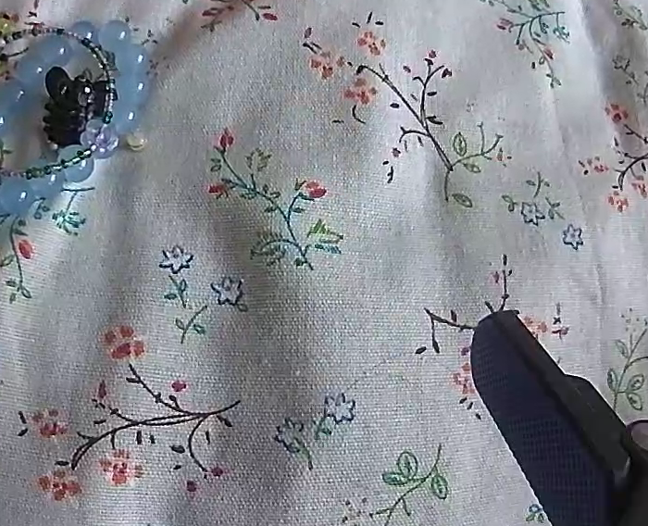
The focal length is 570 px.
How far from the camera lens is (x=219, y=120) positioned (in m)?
0.180

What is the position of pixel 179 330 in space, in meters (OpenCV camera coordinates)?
(-0.041, 0.020, 0.159)

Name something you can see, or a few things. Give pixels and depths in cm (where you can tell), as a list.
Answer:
- black clip (69, 106): 16.0 cm
- blue bead bracelet (15, 192)

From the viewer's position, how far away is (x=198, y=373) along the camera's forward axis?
0.514 feet

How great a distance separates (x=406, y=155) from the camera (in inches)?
7.43

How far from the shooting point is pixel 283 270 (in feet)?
0.550

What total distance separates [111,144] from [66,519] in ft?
0.379

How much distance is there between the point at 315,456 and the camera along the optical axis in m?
0.153

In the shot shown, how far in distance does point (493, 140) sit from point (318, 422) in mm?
117

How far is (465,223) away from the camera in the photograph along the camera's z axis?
18.6 centimetres

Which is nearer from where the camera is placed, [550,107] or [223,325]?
[223,325]

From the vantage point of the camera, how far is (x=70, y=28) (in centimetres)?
17.2

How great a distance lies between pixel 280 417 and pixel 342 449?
0.020m

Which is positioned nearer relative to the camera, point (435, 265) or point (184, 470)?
point (184, 470)

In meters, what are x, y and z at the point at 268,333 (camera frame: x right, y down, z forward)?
(-0.015, 0.020, 0.162)

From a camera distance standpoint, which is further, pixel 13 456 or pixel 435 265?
pixel 435 265

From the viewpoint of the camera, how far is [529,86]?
0.689 feet

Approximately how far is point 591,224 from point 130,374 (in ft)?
0.540
